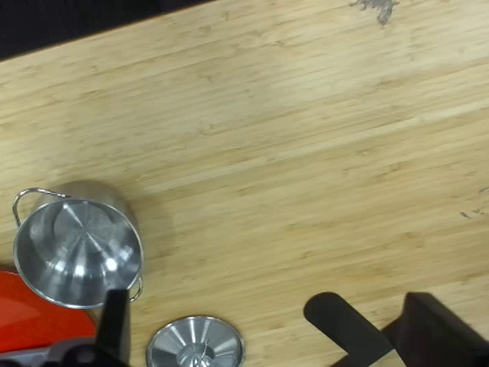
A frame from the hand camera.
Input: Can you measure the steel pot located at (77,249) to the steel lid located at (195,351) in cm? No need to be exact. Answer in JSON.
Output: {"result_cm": 20}
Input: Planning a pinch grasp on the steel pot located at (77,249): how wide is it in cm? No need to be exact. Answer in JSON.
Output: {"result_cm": 12}
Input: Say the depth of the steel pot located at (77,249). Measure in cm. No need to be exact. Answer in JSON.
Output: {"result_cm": 53}
